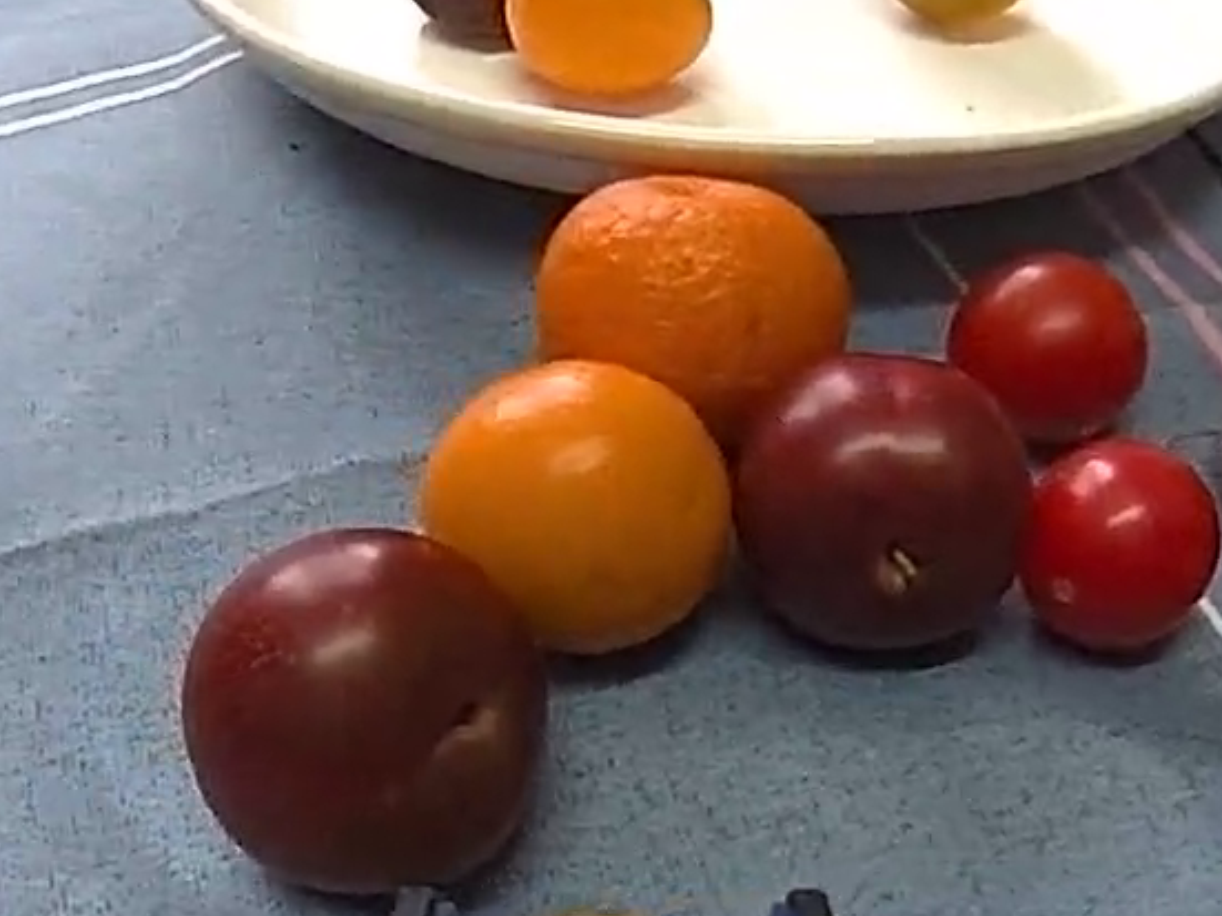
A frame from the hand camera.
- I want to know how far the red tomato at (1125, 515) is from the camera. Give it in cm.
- Estimated at 16.6 centimetres.
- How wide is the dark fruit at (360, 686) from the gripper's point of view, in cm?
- I'd estimate 4.0 centimetres.
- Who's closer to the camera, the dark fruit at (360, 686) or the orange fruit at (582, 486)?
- The dark fruit.
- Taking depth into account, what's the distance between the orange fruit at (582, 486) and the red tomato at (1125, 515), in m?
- It's about 0.070 metres.
